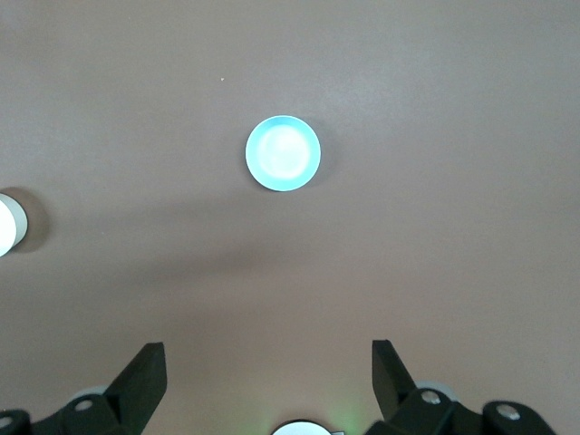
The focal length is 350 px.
The blue bowl seen at column 283, row 152 width? Measure in inches. Roughly is fine.
5
Let me check the distance from the white bowl seen at column 7, row 226 to the blue bowl seen at column 283, row 152. Measure in inches. Roughly is fine.
18
